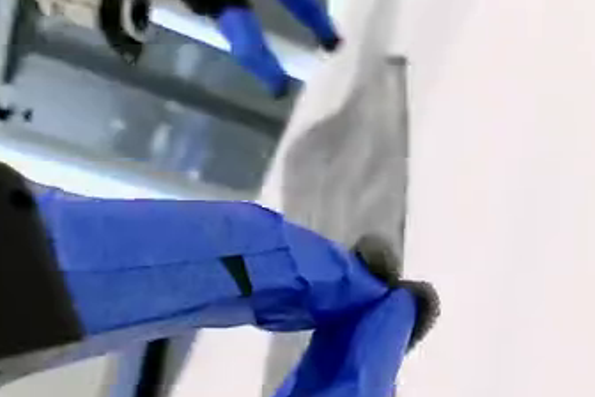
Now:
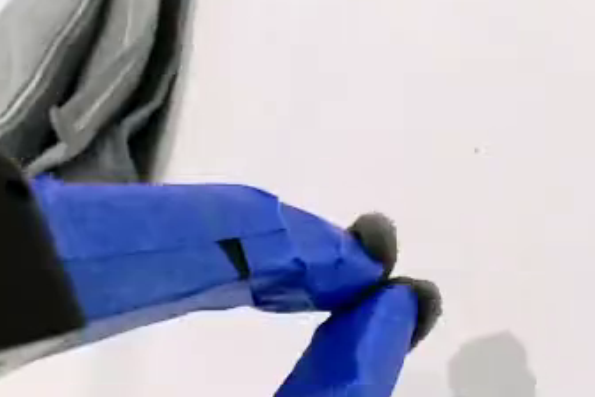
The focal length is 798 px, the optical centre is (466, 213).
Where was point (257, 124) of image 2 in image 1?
[488, 283]
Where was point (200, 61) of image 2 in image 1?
[427, 243]
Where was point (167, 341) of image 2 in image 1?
out of view
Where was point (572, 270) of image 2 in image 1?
out of view
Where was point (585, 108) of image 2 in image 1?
out of view
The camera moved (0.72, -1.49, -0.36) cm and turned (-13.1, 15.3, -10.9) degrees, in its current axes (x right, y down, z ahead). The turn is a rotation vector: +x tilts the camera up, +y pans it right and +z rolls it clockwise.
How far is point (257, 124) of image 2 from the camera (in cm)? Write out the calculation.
Same point in image 1: (488, 283)
Lens distortion: small
Without the rotation = (488, 283) rotated by (13.1, -15.3, 10.9) degrees = (275, 81)
Disparity in y = 81 − 124 = -43 px
Pixels from centre = 81 − 213 = -132 px
Depth = (focal length × move down − pixels from centre × move ahead) / disparity = (798 × (-1.49) − (-132) × (-0.36)) / (-43) = (-1189.02 − 47.52) / (-43) = -1236.54 / (-43) = 28.8 cm
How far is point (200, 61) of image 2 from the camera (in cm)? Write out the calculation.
Same point in image 1: (427, 243)
Lens distortion: small
Without the rotation = (427, 243) rotated by (13.1, -15.3, 10.9) degrees = (215, 25)
Disparity in y = 25 − 61 = -36 px
Pixels from centre = 25 − 213 = -188 px
Depth = (focal length × move down − pixels from centre × move ahead) / disparity = (798 × (-1.49) − (-188) × (-0.36)) / (-36) = (-1189.02 − 67.68) / (-36) = -1256.7 / (-36) = 34.9 cm
